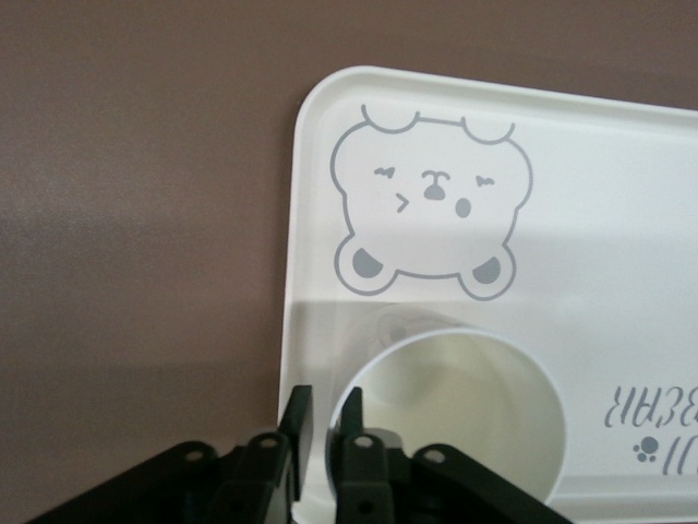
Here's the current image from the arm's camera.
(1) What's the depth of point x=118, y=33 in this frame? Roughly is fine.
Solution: ~7 inches
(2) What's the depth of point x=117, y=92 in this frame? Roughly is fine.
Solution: ~7 inches
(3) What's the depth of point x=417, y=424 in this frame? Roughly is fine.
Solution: ~8 inches
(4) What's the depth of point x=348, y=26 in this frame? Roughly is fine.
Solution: ~8 inches
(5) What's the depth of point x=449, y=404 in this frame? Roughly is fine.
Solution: ~8 inches
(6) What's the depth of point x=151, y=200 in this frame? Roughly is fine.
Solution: ~8 inches
